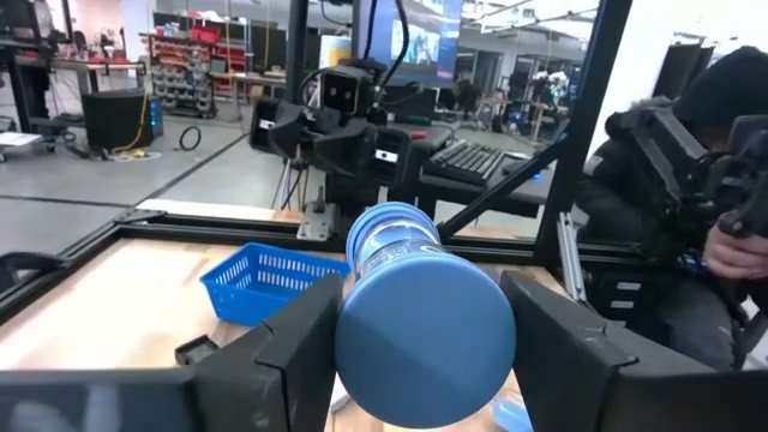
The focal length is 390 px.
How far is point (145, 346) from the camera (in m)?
0.41
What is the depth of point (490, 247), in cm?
72.4
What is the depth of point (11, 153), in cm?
327.1
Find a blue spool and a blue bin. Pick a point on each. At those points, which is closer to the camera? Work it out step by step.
Blue spool: pixel (425, 328), depth ~ 8.9 cm
Blue bin: pixel (265, 275), depth ~ 53.2 cm
Depths: 8.9 < 53.2
Answer: blue spool
